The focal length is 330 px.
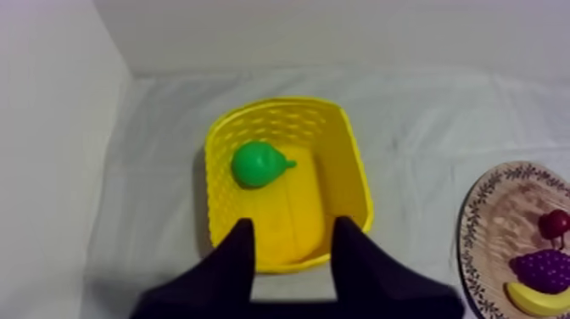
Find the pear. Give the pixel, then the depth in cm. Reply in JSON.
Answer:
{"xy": [258, 164], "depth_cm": 48.2}

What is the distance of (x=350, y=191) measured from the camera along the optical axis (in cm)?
42.3

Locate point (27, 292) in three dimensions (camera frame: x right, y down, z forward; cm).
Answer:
(-34.6, 17.5, 31.3)

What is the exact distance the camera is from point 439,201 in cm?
48.5

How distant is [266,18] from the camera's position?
0.542 meters

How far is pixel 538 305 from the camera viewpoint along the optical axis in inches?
13.72

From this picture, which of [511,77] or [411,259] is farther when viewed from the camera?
[511,77]

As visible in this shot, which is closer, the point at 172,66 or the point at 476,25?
the point at 476,25

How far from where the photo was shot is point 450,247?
44.7 cm

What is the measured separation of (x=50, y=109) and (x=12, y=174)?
0.406 feet

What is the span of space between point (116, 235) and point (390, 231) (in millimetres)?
439

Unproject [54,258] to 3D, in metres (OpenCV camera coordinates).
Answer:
(-0.344, 0.144, 0.387)

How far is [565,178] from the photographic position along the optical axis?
1.573 feet

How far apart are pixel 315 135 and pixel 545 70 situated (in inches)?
24.32

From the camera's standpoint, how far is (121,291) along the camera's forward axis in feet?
1.439

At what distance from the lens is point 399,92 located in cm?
59.3

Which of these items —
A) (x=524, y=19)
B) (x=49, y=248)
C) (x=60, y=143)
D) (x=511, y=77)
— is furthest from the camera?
(x=511, y=77)

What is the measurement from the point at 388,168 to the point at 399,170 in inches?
0.81
